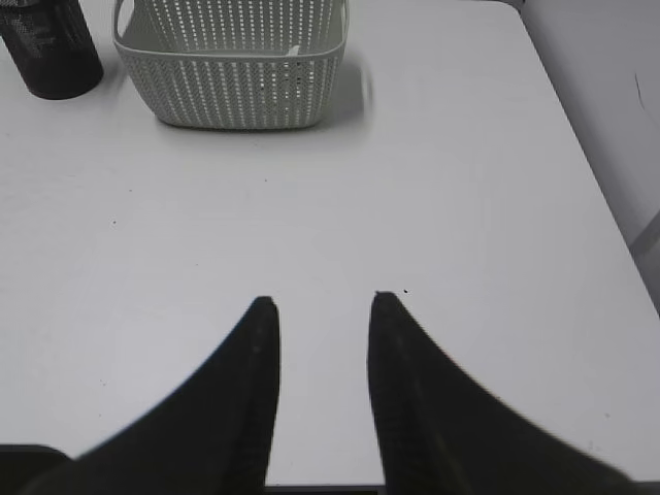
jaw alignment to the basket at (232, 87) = Left by 7.5 cm, up by 0.3 cm
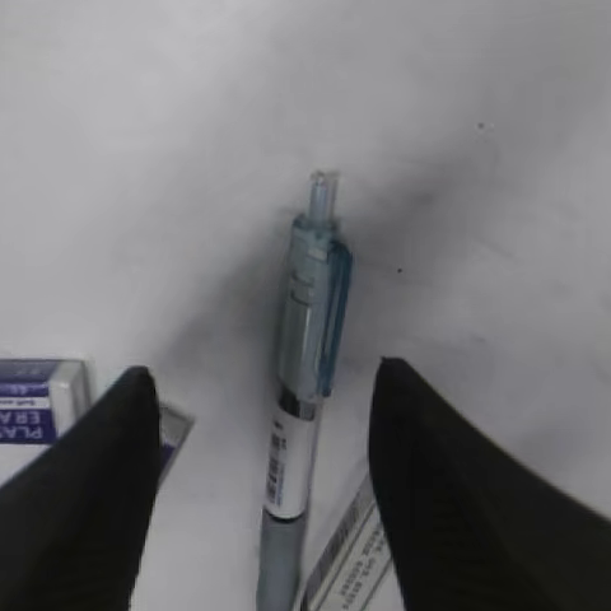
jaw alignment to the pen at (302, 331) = Right by 0.9 cm, up by 0.0 cm
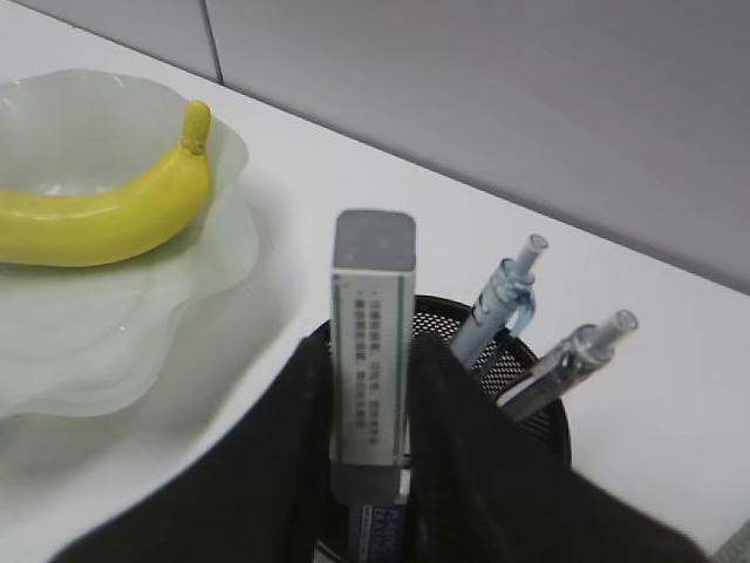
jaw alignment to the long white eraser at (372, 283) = Left by 0.0 cm, up by 2.5 cm
